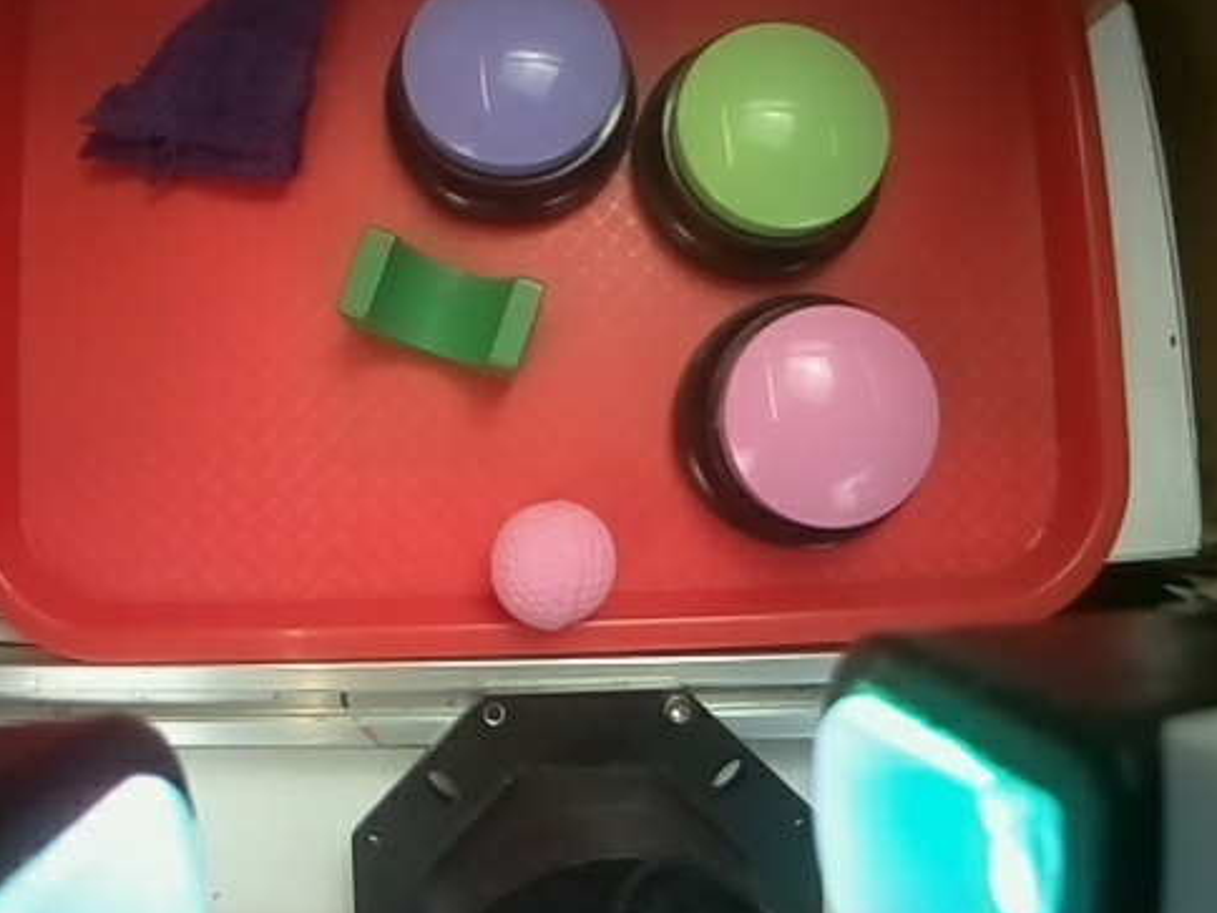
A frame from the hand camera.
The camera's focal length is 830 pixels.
[request] From the camera's view, does putting your hand on the right side of the pink-topped button at (828, 418) and pushing move the pink-topped button at (828, 418) toward the dark purple terry rag at (222, 59)?
A: yes B: no
[reply] A
[request] Between the dark purple terry rag at (222, 59) and the image centre, which has the larger pixel x-coordinate, the object or the centre?
A: the object B: the centre
[reply] B
[request] If the robot exchanged the positions of the pink-topped button at (828, 418) and the pink dimpled ball at (551, 567), would the pink dimpled ball at (551, 567) appear on the right or left of the pink-topped button at (828, 418)?
A: right B: left
[reply] A
